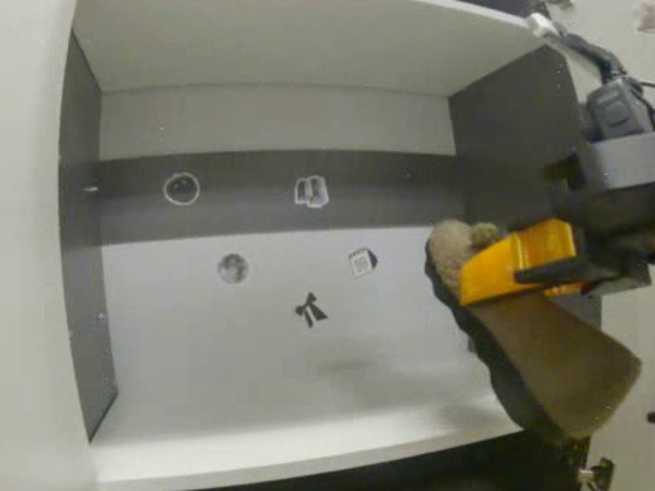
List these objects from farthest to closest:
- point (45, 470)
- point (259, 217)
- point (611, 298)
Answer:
point (259, 217) → point (611, 298) → point (45, 470)

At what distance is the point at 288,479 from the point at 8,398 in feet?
1.487

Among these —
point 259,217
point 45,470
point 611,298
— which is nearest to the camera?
point 45,470

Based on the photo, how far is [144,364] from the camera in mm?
507

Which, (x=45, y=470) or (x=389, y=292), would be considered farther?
(x=389, y=292)

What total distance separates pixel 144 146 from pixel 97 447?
386mm

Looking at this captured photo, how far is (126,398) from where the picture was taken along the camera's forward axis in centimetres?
47.2

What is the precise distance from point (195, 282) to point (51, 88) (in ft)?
1.072

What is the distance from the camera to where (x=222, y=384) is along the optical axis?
530 mm

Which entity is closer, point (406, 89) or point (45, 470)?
point (45, 470)

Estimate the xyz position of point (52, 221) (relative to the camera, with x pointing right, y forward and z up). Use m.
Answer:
(-0.169, 0.261, 0.023)

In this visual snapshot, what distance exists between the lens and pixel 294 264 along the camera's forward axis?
568 millimetres

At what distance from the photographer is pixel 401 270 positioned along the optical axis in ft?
1.990

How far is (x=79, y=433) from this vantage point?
24.7cm

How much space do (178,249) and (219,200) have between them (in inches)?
3.17

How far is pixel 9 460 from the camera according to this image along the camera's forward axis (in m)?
0.145

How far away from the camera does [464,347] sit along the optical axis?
62.6 cm

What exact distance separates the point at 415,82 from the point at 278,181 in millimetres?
248

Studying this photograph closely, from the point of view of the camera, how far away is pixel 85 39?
394mm

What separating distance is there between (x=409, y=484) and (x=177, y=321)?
38.0 centimetres

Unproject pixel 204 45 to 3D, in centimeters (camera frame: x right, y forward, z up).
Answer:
(-12.5, 46.3, 25.3)

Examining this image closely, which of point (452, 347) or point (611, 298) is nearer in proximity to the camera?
point (611, 298)

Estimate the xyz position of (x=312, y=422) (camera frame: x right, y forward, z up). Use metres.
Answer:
(-0.011, 0.384, -0.173)
